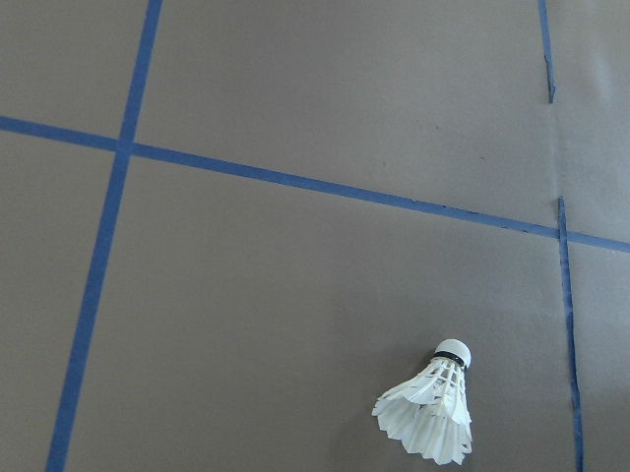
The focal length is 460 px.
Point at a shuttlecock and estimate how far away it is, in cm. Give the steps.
Pixel: (423, 428)
Edge pixels: (377, 402), (466, 402)
Apparent size = 466 - 377 = 89 px
Real size ≈ 6.2 cm
Depth = focal length · real size / apparent size = 460 · 6.2 / 89 = 32.0 cm
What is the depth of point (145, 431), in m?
0.293
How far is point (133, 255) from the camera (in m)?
0.317
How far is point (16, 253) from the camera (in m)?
0.294
